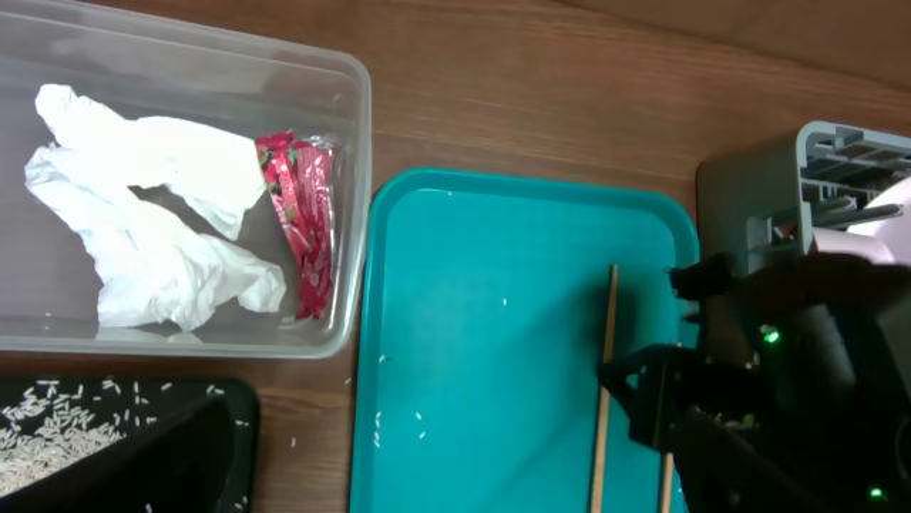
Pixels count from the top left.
### How far should the hand move laterally to line up with the crumpled white napkin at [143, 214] in millimetres?
left by 210 millimeters

### How far forward along the approach axis does the red wrapper sit relative to the gripper's fingertips in millimetres?
approximately 243 millimeters

### how far ahead along the gripper direction is the crumpled white napkin
(Unit: millimetres)
approximately 218 millimeters

### Which way to the red wrapper from the tool tip, left or right?
left

